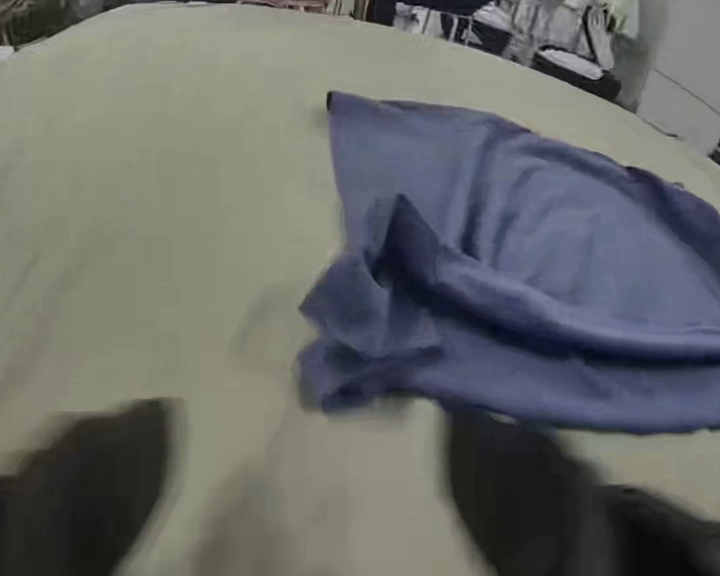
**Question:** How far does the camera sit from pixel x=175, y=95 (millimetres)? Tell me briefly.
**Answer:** The z-distance from the camera to pixel x=175, y=95 is 333 mm.

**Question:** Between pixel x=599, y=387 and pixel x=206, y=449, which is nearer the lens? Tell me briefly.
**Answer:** In the comparison between pixel x=206, y=449 and pixel x=599, y=387, the closer to the camera is pixel x=206, y=449.

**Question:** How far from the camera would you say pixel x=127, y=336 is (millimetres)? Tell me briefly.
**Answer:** In camera coordinates, pixel x=127, y=336 has a depth of 161 mm.

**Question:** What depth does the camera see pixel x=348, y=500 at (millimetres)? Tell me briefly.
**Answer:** Pixel x=348, y=500 is at a depth of 141 mm.

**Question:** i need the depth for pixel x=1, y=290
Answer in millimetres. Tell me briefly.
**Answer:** Pixel x=1, y=290 appears at a camera distance of 150 mm.

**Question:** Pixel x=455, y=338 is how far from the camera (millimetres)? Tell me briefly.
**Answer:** Relative to the camera, pixel x=455, y=338 sits at a depth of 195 mm.

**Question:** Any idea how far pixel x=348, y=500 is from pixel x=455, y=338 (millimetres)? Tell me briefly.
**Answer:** The distance of pixel x=348, y=500 from pixel x=455, y=338 is about 97 mm.

